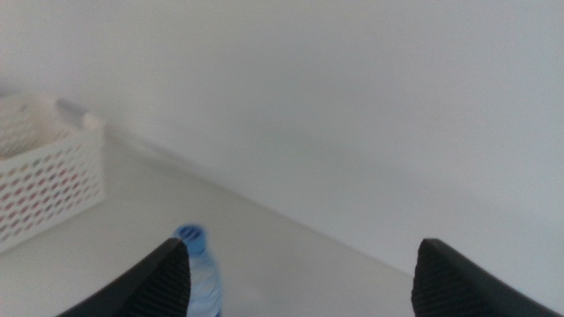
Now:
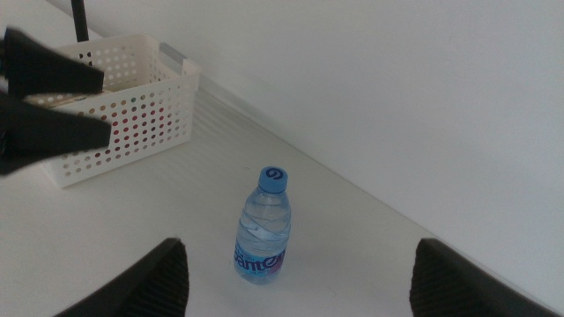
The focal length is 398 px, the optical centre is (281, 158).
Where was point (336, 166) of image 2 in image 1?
[270, 203]
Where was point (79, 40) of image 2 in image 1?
out of view
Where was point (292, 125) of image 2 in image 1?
[218, 166]
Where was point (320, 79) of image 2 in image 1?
[238, 115]
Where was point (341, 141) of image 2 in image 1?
[271, 176]
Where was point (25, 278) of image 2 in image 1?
out of view
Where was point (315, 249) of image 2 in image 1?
[257, 301]
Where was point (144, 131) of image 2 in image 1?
[46, 200]
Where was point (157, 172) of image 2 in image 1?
[68, 243]
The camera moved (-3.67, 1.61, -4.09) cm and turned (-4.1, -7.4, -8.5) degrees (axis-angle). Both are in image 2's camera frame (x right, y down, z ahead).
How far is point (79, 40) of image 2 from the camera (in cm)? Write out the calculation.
Same point in image 1: out of view, so can't triangulate
Depth ≈ 69.2 cm
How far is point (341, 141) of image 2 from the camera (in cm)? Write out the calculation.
Same point in image 1: (271, 176)
Lens distortion: small
Corrected for the turn = (271, 176) rotated by (4.1, 7.4, 8.5) degrees = (322, 150)
Disparity in x = 322 - 341 = -19 px
Pixels from centre = 322 - 281 = 41 px
Depth = (focal length * move right - pixels from centre * move ahead) / disparity = (398 * (-3.67) - 41 * (-4.09)) / (-19) = (-1460.66 - (-167.69)) / (-19) = -1292.97 / (-19) = 68.1 cm
